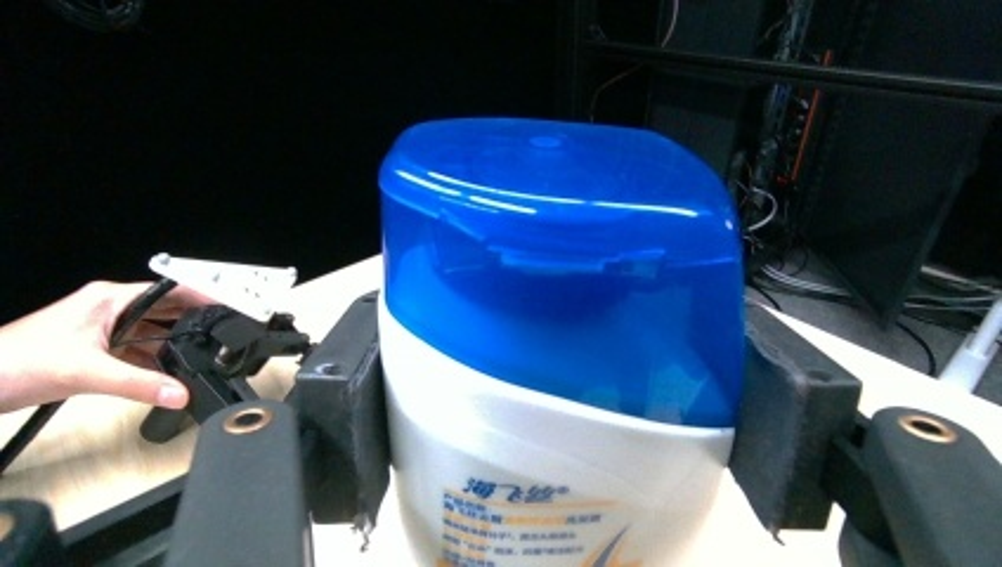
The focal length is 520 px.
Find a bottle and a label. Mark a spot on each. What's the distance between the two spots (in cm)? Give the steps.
Bottle: at (561, 303), depth ~ 6.2 cm
Label: at (513, 525), depth ~ 7.4 cm
Gap in the image plane ~ 3.3 cm
Depth gap = 7.4 - 6.2 = 1.2 cm
Distance = sqrt(gap in the image plane**2 + depth gap**2) = sqrt(3.3**2 + 1.2**2) = 3.5 cm
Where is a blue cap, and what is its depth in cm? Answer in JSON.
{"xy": [561, 242], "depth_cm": 6.0}
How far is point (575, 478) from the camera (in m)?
0.07
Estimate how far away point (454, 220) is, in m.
0.06
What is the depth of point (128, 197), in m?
0.78
